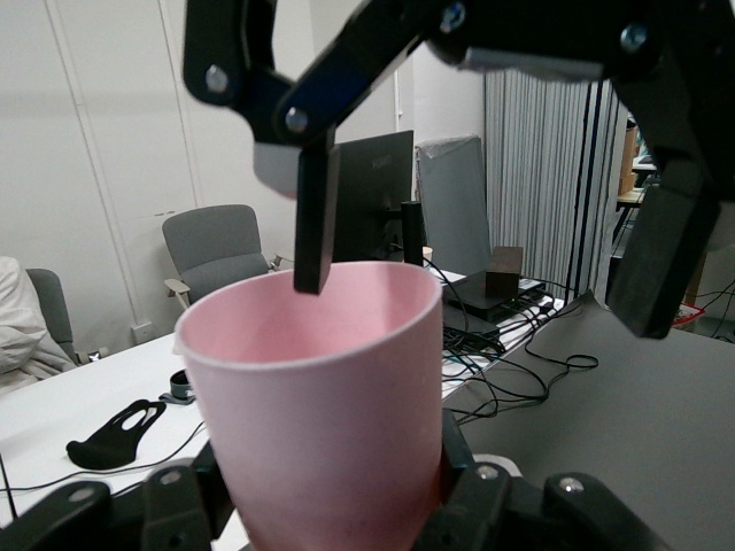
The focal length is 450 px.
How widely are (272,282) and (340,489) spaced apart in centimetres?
6.7

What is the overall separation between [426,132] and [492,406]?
1.709 meters

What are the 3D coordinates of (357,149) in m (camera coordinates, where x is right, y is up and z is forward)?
(-0.024, 0.237, 0.806)

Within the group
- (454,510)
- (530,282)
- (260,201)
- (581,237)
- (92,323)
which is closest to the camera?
(454,510)

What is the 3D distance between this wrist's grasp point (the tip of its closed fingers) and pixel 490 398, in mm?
707

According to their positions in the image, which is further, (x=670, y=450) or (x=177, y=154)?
(x=177, y=154)

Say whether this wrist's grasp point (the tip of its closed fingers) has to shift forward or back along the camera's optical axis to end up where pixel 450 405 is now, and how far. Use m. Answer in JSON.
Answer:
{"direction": "forward", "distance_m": 0.634}

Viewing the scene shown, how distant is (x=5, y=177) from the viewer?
66.48 inches

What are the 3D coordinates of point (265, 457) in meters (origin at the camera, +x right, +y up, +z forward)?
(-0.023, -0.038, 0.095)

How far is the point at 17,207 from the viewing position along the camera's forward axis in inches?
68.26

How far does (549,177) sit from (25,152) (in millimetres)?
2324

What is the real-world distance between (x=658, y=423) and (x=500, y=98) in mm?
2032

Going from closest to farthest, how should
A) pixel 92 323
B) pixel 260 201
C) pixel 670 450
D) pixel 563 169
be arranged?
pixel 670 450 < pixel 92 323 < pixel 563 169 < pixel 260 201

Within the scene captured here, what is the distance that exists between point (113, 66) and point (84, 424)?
1.641 meters

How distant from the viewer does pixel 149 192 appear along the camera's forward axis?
2.059 m

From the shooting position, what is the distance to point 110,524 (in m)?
0.102

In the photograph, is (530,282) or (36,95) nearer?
(530,282)

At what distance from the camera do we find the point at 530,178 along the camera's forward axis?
7.737ft

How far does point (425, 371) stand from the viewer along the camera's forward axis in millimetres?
101

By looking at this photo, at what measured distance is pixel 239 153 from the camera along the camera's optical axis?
2.323m

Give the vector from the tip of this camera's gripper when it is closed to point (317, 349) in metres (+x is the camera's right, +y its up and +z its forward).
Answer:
(-0.007, 0.039, -0.016)

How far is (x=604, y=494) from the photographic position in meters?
0.103

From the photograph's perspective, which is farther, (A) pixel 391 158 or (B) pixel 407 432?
(A) pixel 391 158

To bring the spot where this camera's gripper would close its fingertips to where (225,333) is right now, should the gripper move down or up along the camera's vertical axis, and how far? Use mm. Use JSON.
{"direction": "up", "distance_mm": 47}

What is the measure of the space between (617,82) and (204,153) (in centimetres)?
233.5

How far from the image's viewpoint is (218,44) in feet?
0.370

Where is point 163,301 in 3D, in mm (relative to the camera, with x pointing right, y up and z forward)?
(-1034, -104, 2208)
